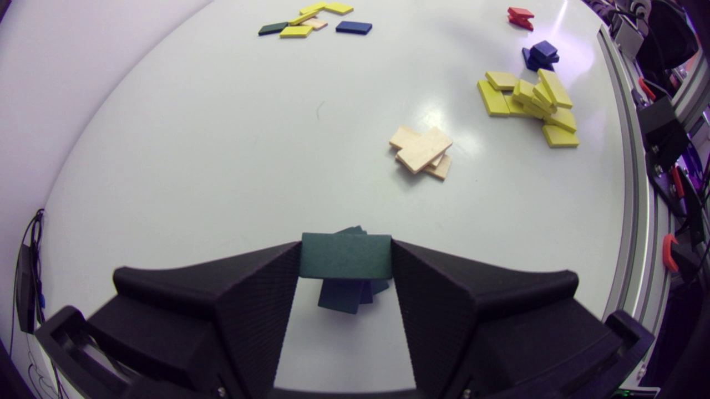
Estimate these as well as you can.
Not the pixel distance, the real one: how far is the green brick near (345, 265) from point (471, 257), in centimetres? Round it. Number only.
8
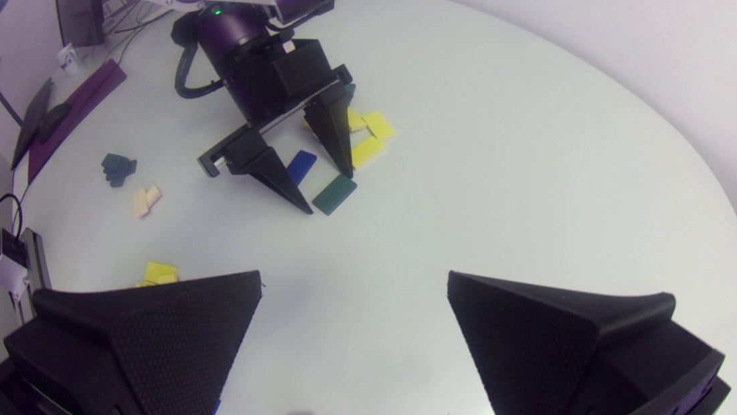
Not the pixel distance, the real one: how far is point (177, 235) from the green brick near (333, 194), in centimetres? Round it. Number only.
18
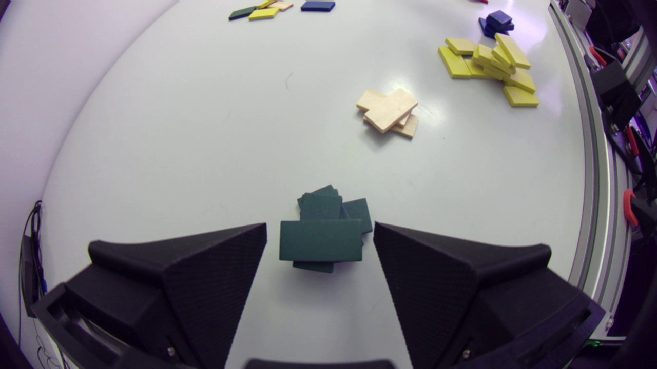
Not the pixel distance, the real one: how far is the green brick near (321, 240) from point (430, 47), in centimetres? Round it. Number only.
21
